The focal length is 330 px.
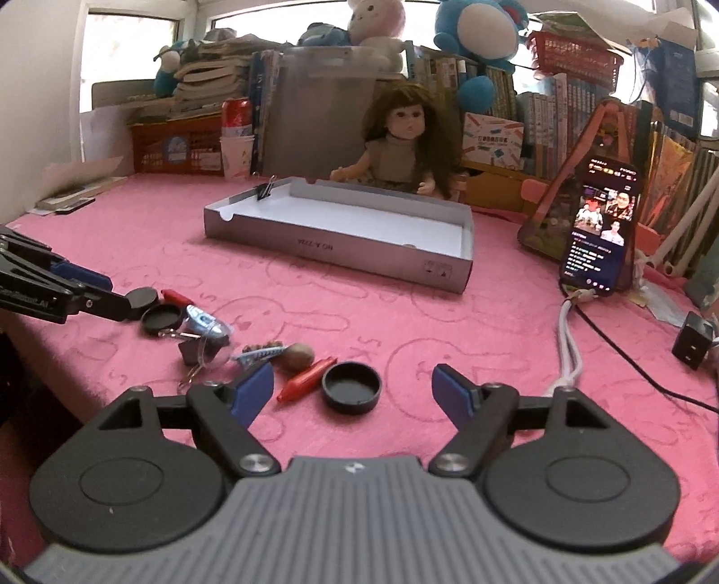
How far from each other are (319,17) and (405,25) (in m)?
0.281

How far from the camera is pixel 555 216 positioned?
40.0 centimetres

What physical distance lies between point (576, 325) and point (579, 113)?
1.640 ft

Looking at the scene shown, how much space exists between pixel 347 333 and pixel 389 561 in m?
0.209

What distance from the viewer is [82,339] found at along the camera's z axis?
19.3 cm

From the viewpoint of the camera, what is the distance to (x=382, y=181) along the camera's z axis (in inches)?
22.84

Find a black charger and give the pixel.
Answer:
[694,340]

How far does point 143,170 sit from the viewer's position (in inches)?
30.71

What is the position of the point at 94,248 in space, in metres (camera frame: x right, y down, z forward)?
(-0.331, -0.048, 0.326)

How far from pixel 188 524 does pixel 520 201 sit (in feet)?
2.191

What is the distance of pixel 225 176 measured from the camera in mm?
663

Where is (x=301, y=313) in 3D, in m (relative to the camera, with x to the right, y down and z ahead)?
(-0.043, 0.021, 0.258)

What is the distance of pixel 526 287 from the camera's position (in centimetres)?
33.6

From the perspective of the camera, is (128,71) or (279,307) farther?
(128,71)

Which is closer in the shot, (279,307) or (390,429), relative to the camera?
(390,429)

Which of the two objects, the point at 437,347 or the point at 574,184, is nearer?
the point at 437,347

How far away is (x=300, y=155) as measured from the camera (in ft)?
2.204

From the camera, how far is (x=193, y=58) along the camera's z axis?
26.12 inches
